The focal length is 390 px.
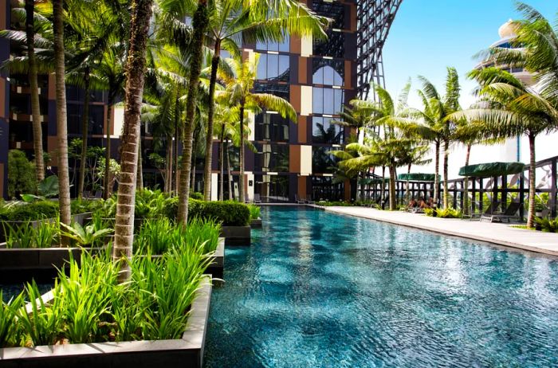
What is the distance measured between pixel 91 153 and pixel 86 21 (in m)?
18.1

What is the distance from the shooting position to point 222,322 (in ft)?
16.1

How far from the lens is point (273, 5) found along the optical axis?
9.07m

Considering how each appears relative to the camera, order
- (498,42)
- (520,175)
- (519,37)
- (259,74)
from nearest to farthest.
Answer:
(519,37), (520,175), (259,74), (498,42)

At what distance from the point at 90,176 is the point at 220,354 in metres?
30.8

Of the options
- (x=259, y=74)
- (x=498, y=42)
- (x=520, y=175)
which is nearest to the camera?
(x=520, y=175)

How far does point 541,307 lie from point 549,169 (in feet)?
50.4

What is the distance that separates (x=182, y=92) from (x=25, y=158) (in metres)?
11.8

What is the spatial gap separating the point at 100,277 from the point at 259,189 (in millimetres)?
34133

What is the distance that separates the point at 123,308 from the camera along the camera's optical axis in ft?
11.3

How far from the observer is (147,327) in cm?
346

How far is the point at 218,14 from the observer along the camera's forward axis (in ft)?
39.7

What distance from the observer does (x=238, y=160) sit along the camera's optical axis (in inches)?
1448

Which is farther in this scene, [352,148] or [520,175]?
[352,148]

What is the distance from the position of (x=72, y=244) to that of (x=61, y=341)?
4.49 meters

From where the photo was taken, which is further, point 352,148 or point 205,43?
point 352,148

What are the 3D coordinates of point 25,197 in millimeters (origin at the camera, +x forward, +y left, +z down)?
(10180, 6611, 344)

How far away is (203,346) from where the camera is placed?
12.1 feet

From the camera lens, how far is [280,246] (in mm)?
11281

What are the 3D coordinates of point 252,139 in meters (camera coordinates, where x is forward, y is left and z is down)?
(37.41, 2.56, -4.25)

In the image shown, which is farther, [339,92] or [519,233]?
[339,92]

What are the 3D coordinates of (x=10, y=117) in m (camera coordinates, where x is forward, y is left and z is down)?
(30.91, 21.27, -5.28)

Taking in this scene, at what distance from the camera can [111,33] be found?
12.1 m
